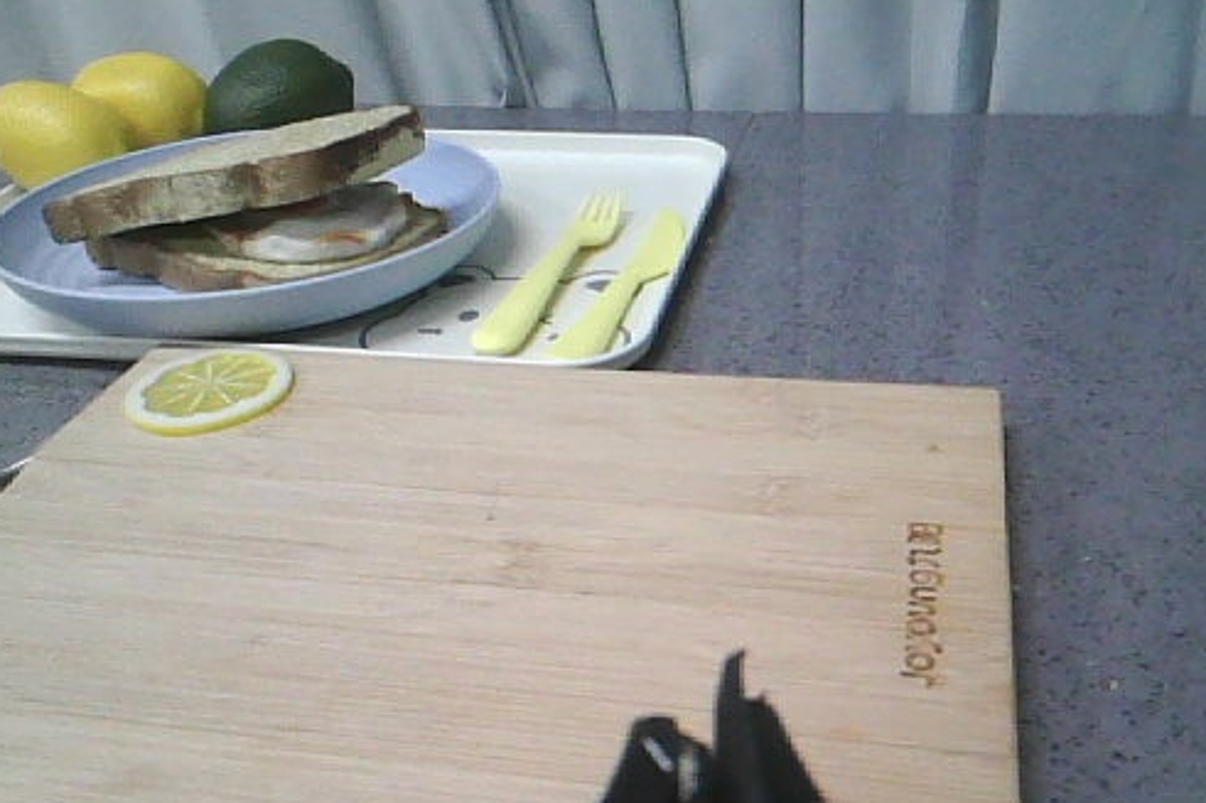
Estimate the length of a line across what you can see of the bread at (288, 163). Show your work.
Real size ≈ 16.3 cm
Opposite edges: (43, 215), (422, 135)
Apparent size = √((422 − 43)² + (215 − 135)²) = 387 px
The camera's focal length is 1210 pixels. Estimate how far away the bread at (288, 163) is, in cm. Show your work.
Depth = focal length × real size / apparent size = 1210 × 16.3 / 387 = 51.0 cm
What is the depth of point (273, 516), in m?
0.384
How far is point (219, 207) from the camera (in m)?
0.491
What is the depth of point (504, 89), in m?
0.774
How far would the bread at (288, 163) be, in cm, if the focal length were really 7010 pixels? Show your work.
Depth = focal length × real size / apparent size = 7010 × 16.3 / 387 = 295.3 cm
